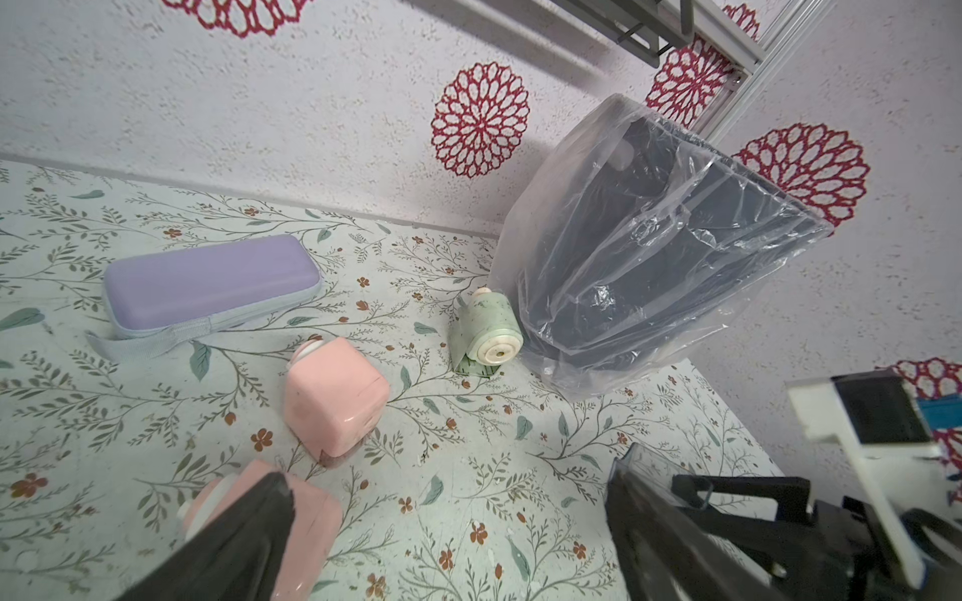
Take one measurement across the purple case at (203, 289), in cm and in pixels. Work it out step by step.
Real size: about 7.5 cm
Edges: (197, 248), (210, 332)
Size in pixels = sqrt((210 - 197)^2 + (332 - 248)^2) = 85 px
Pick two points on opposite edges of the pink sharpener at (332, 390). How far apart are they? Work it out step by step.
Real size: about 8.1 cm
Edges: (292, 429), (367, 359)
Size in pixels = sqrt((367 - 292)^2 + (429 - 359)^2) = 103 px
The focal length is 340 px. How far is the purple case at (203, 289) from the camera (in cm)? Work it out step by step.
Distance = focal length * real size / size in pixels = 340 * 7.5 / 85 = 30.0 cm
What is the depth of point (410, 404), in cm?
34.2
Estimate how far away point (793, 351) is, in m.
0.552
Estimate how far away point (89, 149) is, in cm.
40.5
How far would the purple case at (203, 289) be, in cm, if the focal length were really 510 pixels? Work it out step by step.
Distance = focal length * real size / size in pixels = 510 * 7.5 / 85 = 45.0 cm
